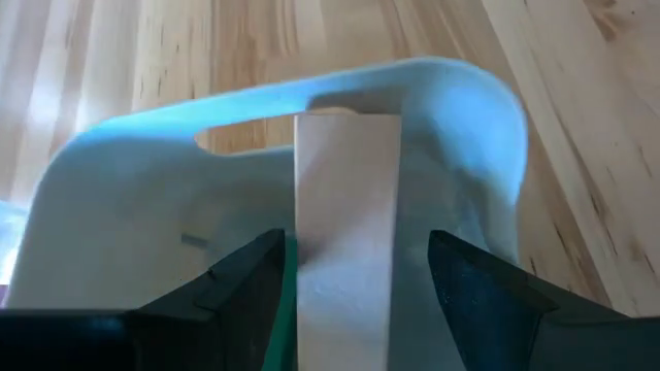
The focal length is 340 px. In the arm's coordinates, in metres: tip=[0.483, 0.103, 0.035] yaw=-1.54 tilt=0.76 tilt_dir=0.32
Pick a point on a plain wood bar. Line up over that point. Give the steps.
Plain wood bar: pixel (347, 237)
Where the gripper would land: (363, 246)
Error right in the image ≈ -0.002 m
Error up in the image ≈ 0.000 m
Image right, in the arm's axes = (cos(yaw), sin(yaw)) = (cos(-1.54), sin(-1.54)) = (0.031, -1.000)
Image up, in the arm's axes = (-sin(yaw), cos(yaw)) = (1.000, 0.031)
Move = error right * image right + error up * image up = -0.002 * (0.031, -1.000) + 0.000 * (1.000, 0.031) = (0.000, 0.002) m
New position = tip + move = (0.483, 0.103) + (0.000, 0.002) = (0.483, 0.105) m
Distance to move = sqrt(0.000^2 + 0.002^2) = 0.002 m
Lined up before moving (within 0.02 m)? 0.002 < 0.02, so yes
